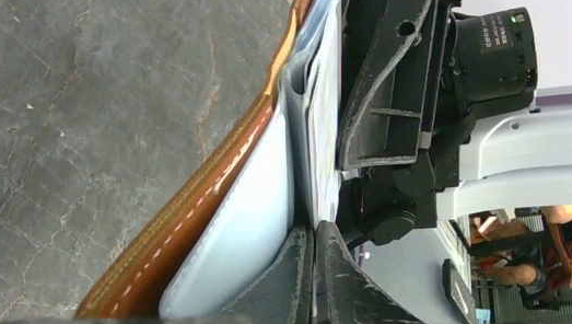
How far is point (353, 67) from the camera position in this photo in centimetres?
22.3

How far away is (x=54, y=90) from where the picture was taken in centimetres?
31.1

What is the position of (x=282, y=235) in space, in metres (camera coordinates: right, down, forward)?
(-0.001, 0.020, 0.128)

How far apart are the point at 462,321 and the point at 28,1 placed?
0.804 meters

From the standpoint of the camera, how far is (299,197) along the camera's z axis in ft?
0.454

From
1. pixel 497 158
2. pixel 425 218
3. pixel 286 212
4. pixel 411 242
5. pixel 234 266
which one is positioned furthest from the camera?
pixel 411 242

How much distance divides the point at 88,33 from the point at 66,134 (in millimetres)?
83

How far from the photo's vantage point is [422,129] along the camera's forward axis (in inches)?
9.68

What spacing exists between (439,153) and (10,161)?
0.919ft

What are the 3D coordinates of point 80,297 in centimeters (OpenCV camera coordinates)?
(-12.0, 7.9, 28.4)

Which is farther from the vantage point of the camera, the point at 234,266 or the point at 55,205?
the point at 55,205

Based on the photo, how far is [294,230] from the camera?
12.9 cm

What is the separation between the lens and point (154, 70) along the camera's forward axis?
39.1 cm

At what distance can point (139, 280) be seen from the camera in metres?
0.083

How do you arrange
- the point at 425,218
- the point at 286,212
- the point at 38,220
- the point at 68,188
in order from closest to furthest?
1. the point at 286,212
2. the point at 38,220
3. the point at 68,188
4. the point at 425,218

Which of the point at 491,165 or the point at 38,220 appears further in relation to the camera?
the point at 491,165

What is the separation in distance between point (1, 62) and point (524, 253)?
367.6 cm

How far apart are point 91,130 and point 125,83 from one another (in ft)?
0.173

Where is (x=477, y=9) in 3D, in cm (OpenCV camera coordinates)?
(25.8, -20.6, 62.1)

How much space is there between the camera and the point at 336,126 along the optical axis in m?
0.179

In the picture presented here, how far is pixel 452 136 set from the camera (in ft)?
1.121

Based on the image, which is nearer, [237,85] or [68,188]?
[68,188]

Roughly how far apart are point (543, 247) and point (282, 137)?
12.046 feet
